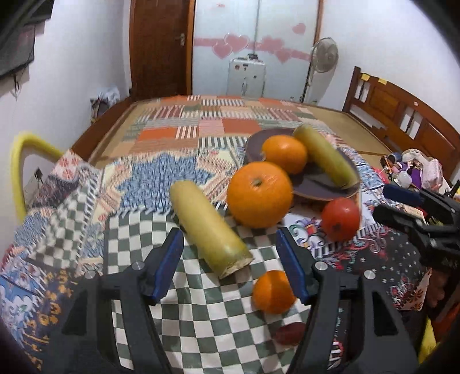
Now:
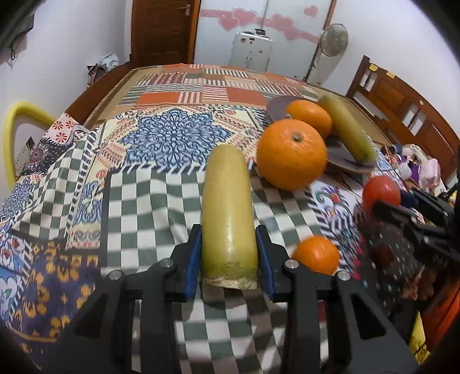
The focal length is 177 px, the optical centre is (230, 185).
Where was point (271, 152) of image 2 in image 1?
[235, 197]
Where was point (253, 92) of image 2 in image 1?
[248, 121]
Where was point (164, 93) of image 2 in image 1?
[163, 129]
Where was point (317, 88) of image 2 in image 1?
[312, 107]
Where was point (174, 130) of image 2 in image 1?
[162, 176]
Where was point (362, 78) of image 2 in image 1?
[356, 90]
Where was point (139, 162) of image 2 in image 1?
[131, 207]
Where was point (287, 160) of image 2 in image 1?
[248, 204]
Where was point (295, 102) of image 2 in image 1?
[268, 140]
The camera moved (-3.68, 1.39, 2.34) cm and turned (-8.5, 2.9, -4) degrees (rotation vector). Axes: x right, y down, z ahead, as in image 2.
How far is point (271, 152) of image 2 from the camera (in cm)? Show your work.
Same point in image 1: (235, 197)
Lens distortion: small
Corrected for the turn = (235, 197) rotated by (8.5, -2.9, 4) degrees = (226, 171)
Parallax in x = 226 − 271 = -45 px
Pixels from centre = 226 − 230 = -4 px
Depth = (focal length × move right − pixels from centre × move ahead) / parallax = (177 × (-3.68) − (-4) × 2.34) / (-45) = (-651.36 − (-9.36)) / (-45) = -642 / (-45) = 14.3 cm
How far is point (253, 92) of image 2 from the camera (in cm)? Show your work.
Same point in image 1: (248, 121)
Lens distortion: too large to triangulate
Estimated depth ≈ 78.8 cm
